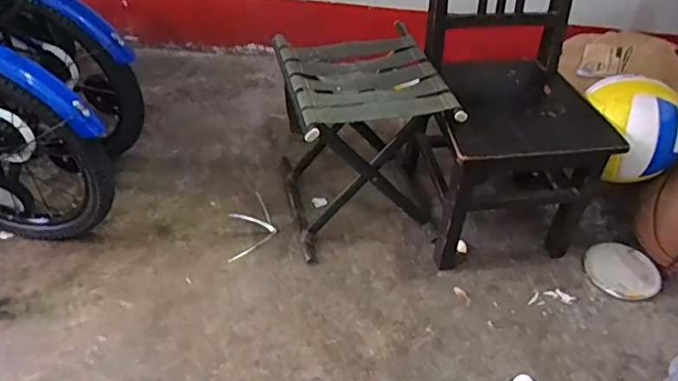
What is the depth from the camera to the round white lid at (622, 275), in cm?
109.6
